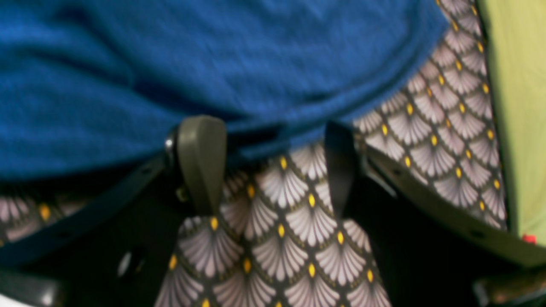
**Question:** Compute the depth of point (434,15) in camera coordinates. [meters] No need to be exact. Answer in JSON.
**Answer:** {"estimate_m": 0.20}

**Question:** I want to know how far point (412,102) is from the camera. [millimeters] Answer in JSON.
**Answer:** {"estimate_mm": 179}

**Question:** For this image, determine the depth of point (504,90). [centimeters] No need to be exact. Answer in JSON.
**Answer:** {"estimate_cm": 20}

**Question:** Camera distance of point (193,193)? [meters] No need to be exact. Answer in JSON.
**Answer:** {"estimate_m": 0.09}

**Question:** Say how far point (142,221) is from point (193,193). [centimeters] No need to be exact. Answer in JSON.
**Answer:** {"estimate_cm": 2}

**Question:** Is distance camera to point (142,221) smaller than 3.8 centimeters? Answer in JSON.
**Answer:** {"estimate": false}

